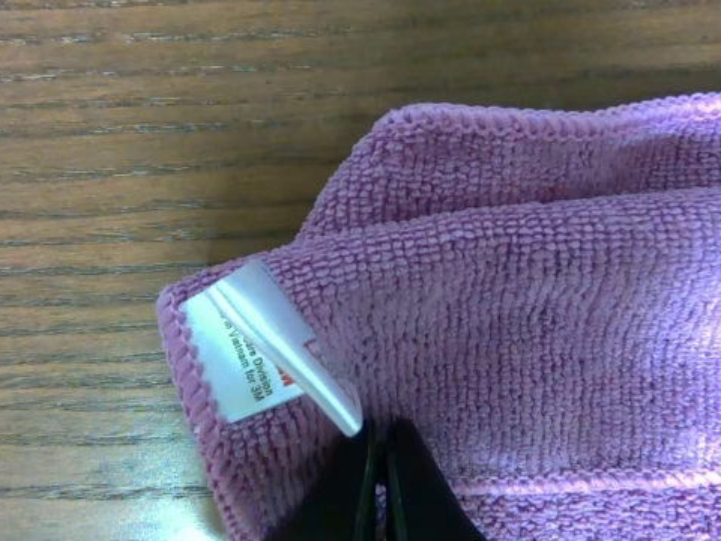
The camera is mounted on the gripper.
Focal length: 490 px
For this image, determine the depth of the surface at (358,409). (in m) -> 0.08 m.
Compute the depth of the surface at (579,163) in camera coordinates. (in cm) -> 9 cm.
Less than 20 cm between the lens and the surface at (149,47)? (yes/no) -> Yes.
